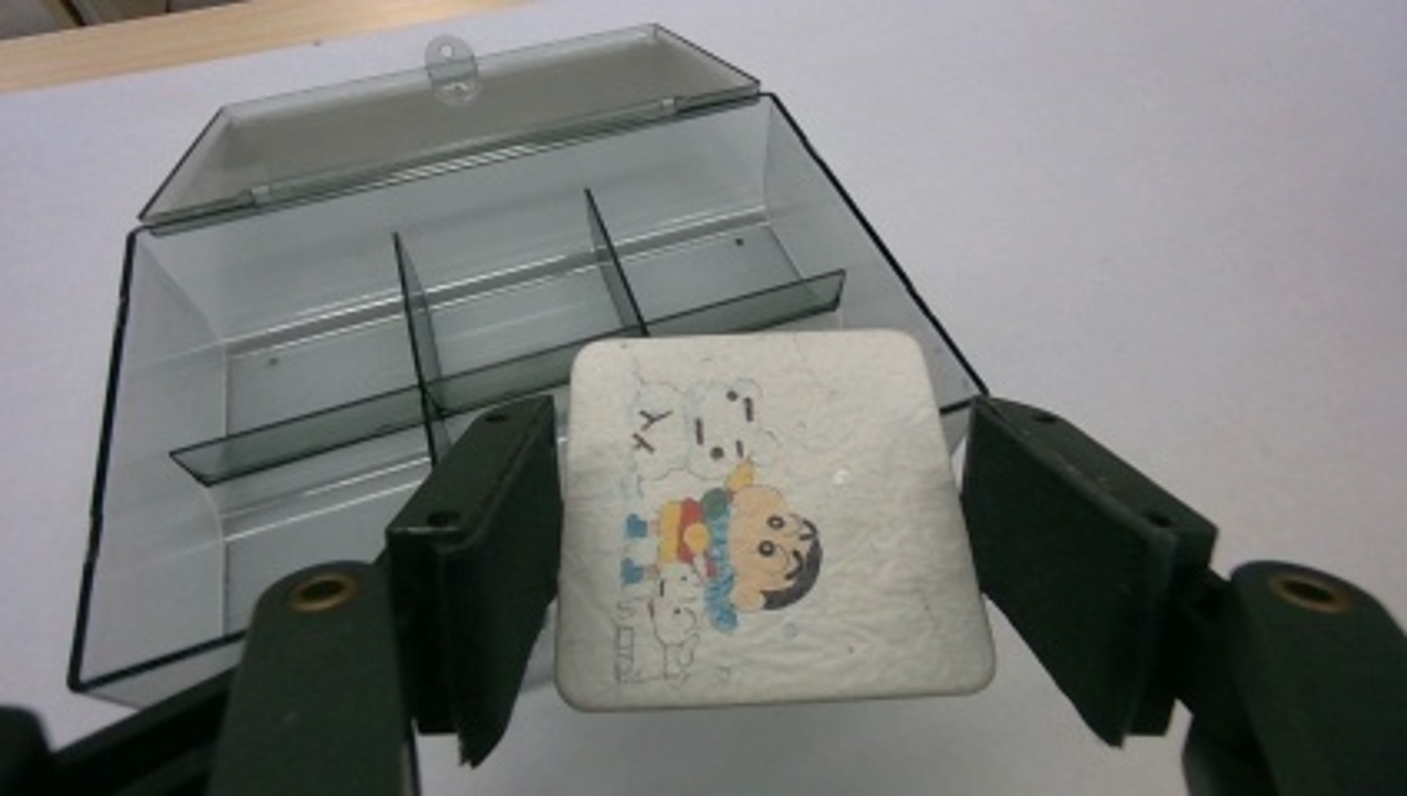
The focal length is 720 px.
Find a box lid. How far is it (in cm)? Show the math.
Location: (403, 124)
Edges: (177, 169), (689, 43)
Apparent span = √((689 - 177)² + (169 - 43)²) = 527 px
True span ≈ 19.2 cm
Depth = focal length × true span / apparent span = 720 × 19.2 / 527 = 26.2 cm
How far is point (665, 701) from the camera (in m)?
0.08
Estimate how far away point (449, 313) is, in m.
0.23
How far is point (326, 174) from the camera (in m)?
0.20
